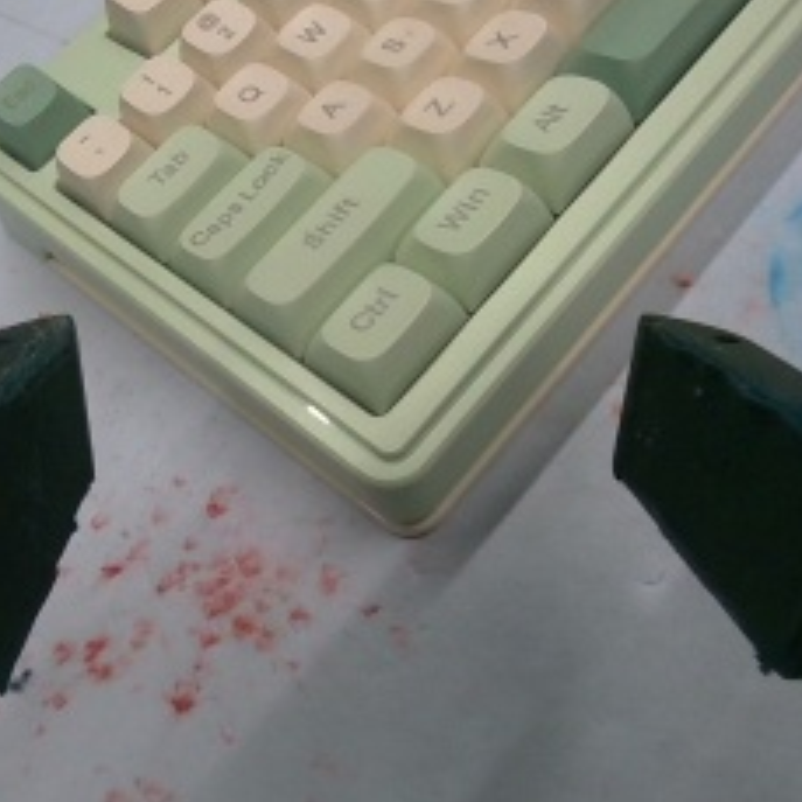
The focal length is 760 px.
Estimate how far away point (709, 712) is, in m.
0.108
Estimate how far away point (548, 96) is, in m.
0.132
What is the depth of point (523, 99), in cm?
13.8
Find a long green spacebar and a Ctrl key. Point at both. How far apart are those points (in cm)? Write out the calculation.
Long green spacebar: pixel (653, 33), depth ≈ 13.1 cm
Ctrl key: pixel (379, 341), depth ≈ 11.9 cm
Offset in the image plane ≈ 7.4 cm
Depth offset = 13.1 - 11.9 = 1.2 cm
Straight-line distance = sqrt(offset in the image plane^2 + depth offset^2) = sqrt(7.4^2 + 1.2^2) = 7.5 cm
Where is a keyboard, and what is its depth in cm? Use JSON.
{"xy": [369, 187], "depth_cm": 13.3}
